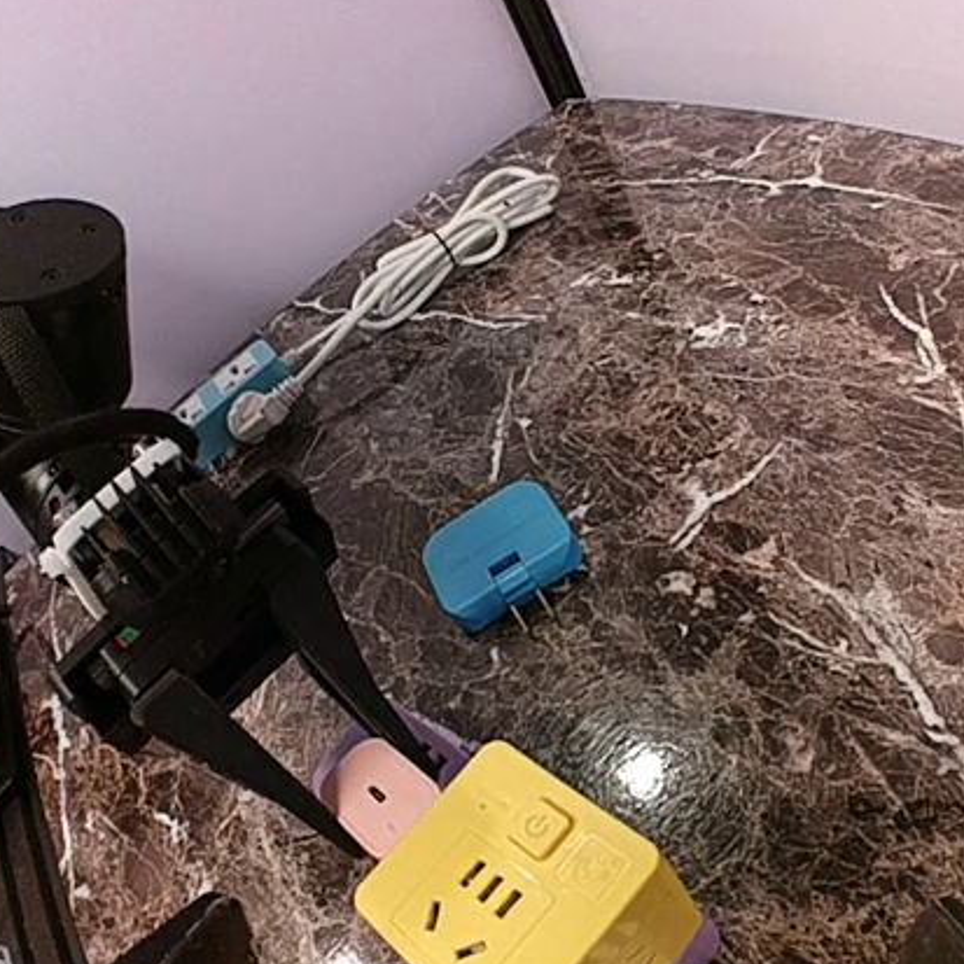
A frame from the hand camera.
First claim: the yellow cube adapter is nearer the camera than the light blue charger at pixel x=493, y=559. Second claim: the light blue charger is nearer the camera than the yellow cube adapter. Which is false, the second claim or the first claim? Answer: The second claim
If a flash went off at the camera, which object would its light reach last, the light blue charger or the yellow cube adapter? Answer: The light blue charger
